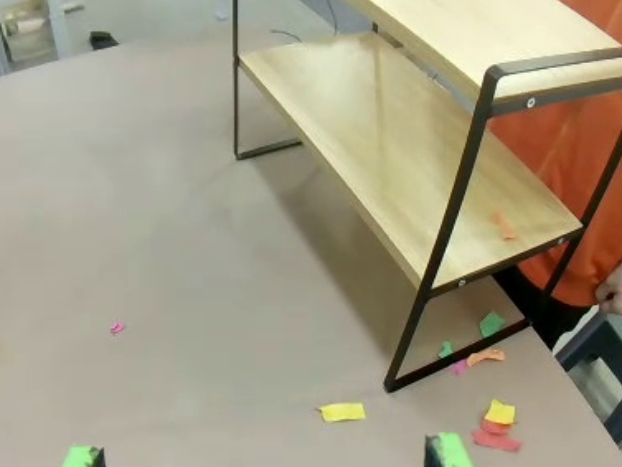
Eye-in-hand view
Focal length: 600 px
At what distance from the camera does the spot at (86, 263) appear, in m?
From the viewpoint of this photo, the spot at (86, 263) is 0.670 meters away.
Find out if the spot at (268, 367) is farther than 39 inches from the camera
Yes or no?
no
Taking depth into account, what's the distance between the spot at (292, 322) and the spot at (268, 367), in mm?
The actual distance between the spot at (292, 322) and the spot at (268, 367) is close to 63 millimeters.
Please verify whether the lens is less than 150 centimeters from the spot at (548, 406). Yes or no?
yes
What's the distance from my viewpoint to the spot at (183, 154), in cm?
The spot at (183, 154) lies at roughly 81.8 centimeters from the camera.
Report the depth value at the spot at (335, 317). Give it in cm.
The distance from the camera to the spot at (335, 317) is 64.9 centimeters.
